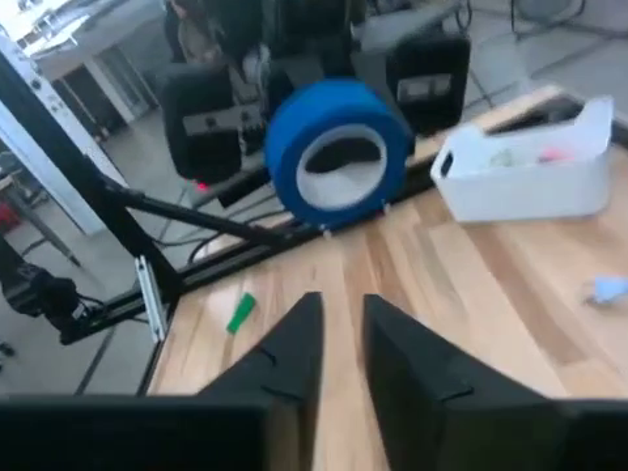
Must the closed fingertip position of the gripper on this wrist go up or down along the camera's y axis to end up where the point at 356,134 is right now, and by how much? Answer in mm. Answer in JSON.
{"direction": "up", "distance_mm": 62}

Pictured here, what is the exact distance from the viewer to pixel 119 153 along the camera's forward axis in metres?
4.63

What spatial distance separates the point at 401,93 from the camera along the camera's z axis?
27.0 cm

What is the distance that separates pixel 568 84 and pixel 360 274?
2732 mm

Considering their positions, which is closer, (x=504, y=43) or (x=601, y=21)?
(x=601, y=21)

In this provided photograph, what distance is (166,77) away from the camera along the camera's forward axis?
21.7cm

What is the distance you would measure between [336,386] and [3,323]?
4.21 meters

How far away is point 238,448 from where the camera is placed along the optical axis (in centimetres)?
3.6

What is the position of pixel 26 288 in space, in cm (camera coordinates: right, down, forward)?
(-51.3, 9.5, 74.2)

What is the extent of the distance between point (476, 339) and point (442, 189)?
20.8cm

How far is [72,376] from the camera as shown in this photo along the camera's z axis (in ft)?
8.08

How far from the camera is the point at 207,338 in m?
0.65

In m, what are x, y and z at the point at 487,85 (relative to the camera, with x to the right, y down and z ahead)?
(1.268, -1.096, 3.151)

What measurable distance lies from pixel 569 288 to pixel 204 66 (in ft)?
1.32

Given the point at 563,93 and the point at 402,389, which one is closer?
the point at 402,389

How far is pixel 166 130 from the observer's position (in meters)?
0.23

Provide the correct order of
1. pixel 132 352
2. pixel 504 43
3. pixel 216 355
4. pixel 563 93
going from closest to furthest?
1. pixel 216 355
2. pixel 563 93
3. pixel 132 352
4. pixel 504 43

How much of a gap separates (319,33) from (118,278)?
3.22 m

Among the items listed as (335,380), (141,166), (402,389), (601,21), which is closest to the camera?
(402,389)

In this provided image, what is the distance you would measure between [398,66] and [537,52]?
360.0 centimetres

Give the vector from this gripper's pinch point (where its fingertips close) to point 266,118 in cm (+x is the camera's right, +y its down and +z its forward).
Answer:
(-3.5, -8.6, 13.4)

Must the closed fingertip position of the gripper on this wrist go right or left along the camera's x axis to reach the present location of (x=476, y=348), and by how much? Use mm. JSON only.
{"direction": "right", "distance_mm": 154}

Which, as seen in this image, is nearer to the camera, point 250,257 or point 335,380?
point 335,380

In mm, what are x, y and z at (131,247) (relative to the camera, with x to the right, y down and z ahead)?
(-316, 22, 729)

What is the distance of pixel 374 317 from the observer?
9.1cm

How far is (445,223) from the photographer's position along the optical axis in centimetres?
60.8

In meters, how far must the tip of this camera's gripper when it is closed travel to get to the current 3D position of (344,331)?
0.43
